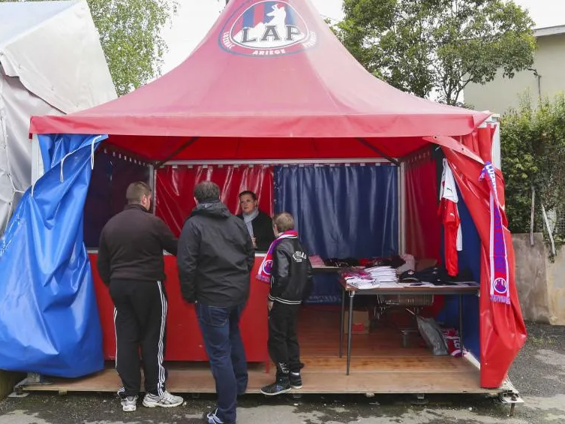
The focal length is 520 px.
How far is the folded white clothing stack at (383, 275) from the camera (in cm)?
445.7
